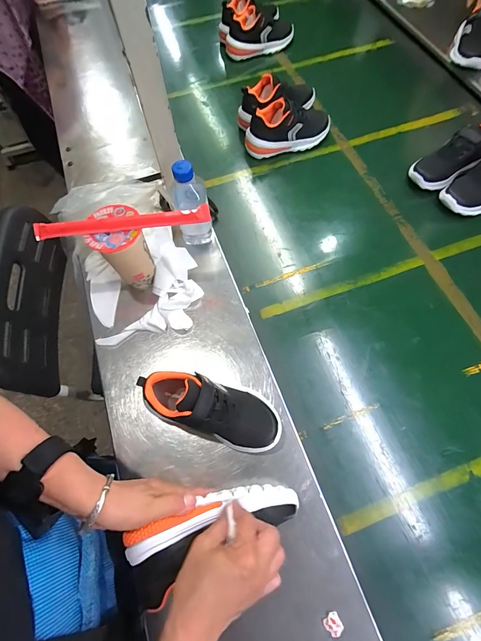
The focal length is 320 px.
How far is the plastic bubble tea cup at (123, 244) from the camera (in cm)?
53.8
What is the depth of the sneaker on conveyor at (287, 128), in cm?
73.7
